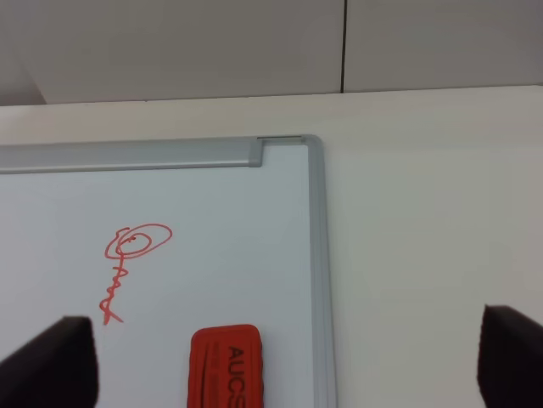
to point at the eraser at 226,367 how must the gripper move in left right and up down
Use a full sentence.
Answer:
The sideways and vertical offset from the gripper's axis to the eraser at 226,367 is 3.1cm to the left and 19.3cm down.
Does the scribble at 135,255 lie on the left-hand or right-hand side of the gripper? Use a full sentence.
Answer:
Relative to the end effector, the scribble at 135,255 falls on the left.
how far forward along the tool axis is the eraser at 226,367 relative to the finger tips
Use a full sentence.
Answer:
Only counting the approach direction, the eraser at 226,367 is forward of the fingertip plane by 21.9cm.
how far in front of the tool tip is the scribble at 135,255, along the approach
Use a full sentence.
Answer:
Looking down the gripper's axis, the fingertips are behind the scribble at 135,255 by 35.1cm.
